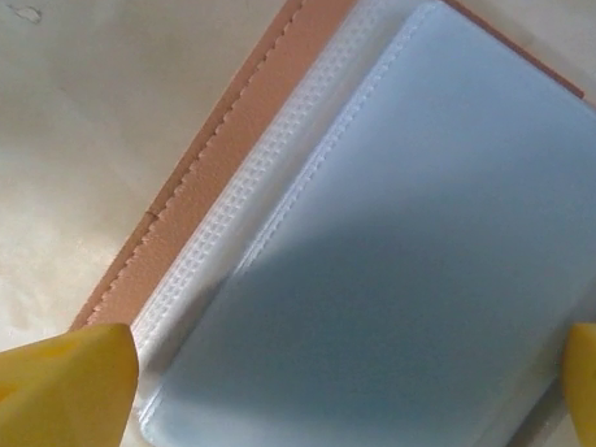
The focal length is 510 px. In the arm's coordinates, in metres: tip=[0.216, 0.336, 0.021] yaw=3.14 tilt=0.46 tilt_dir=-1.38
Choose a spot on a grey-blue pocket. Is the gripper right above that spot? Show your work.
Grey-blue pocket: pixel (425, 257)
Where the gripper would land: (350, 350)
Error right in the picture ≈ 0.014 m
Error up in the picture ≈ 0.017 m
Picture right, in the arm's axes = (cos(yaw), sin(yaw)) = (cos(3.14), sin(3.14)) = (-1.000, 0.002)
Picture up, in the arm's axes = (-sin(yaw), cos(yaw)) = (-0.002, -1.000)
Move = error right × picture right + error up × picture up = 0.014 × (-1.000, 0.002) + 0.017 × (-0.002, -1.000) = (-0.014, -0.017) m
Target = tip + move = (0.216, 0.336) + (-0.014, -0.017) = (0.202, 0.319) m
Length of the move = √((-0.014)² + (-0.017)²) = 0.022 m
Lined up (within 0.02 m)? 0.022 ≥ 0.02, so no
